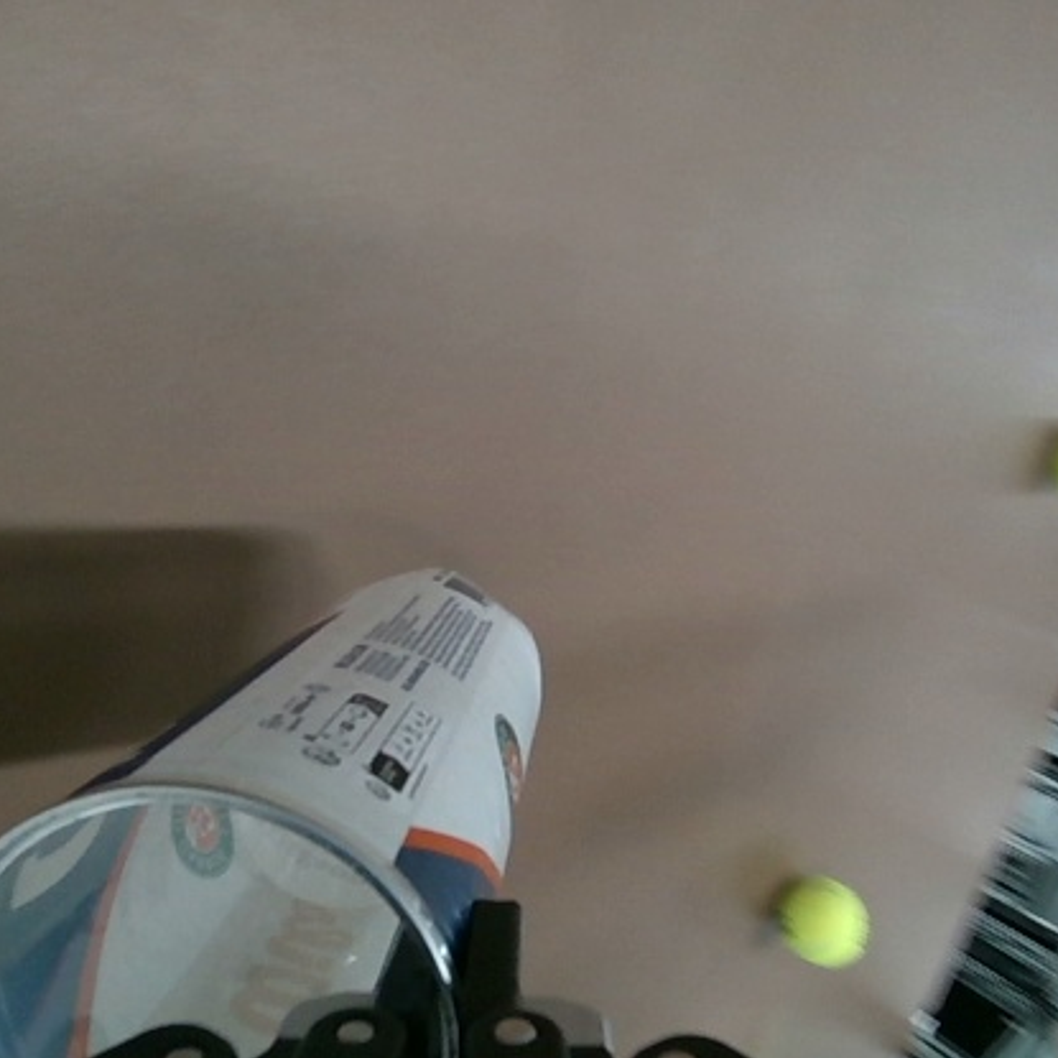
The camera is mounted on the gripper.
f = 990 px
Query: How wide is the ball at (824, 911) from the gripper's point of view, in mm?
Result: 67
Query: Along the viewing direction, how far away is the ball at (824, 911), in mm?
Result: 773
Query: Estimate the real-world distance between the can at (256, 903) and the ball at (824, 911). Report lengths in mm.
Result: 660
